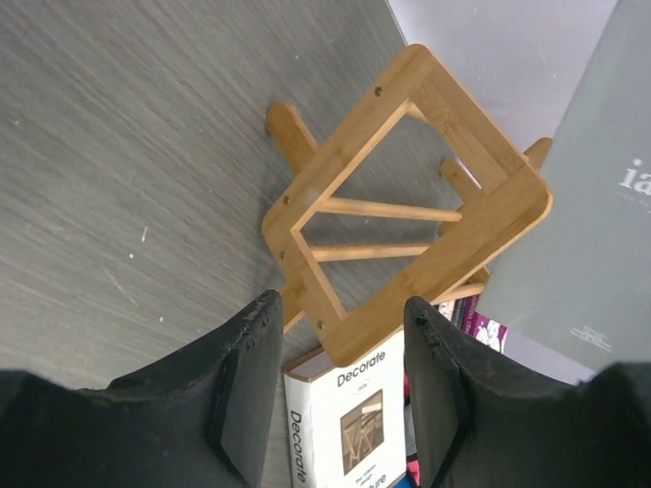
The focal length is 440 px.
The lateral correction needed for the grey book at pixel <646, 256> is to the right.
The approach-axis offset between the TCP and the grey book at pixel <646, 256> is 3.3 in.
